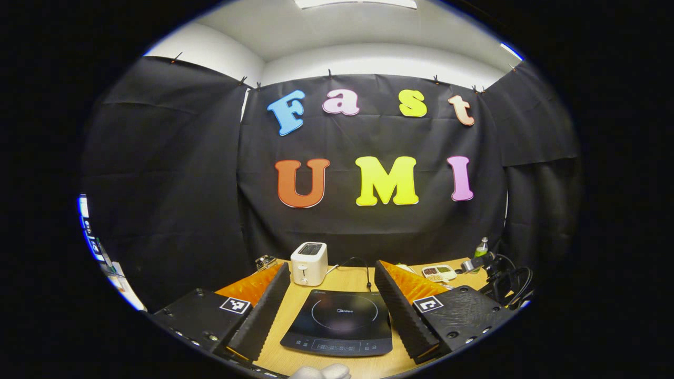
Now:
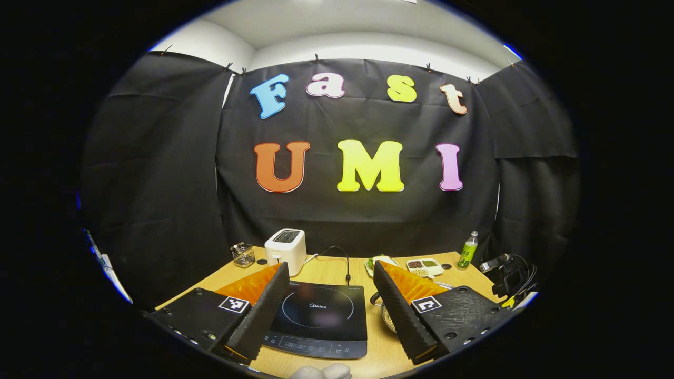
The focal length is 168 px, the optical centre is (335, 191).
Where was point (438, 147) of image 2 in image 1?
[449, 160]
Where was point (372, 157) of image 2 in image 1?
[388, 172]
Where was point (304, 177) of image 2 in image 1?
[324, 192]
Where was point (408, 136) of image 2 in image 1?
[421, 150]
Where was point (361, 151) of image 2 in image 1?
[377, 167]
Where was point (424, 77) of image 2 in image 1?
[432, 90]
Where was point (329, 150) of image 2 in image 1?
[348, 167]
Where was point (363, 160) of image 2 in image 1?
[380, 176]
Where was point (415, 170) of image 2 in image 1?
[428, 183]
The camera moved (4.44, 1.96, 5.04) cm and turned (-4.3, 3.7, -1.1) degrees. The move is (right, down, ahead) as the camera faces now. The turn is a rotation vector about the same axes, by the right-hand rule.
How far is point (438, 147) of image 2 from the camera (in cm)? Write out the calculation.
Match in image 1: (449, 160)
Lens distortion: too large to triangulate
Depth ≈ 76.1 cm
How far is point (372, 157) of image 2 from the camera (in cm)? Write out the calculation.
Match in image 1: (388, 172)
Lens distortion: small
With the camera's turn undone = (388, 172) rotated by (4.3, -3.7, 1.1) degrees = (377, 160)
Disparity in x = 377 - 372 = 5 px, too small to triangulate
Depth ≈ 82.5 cm
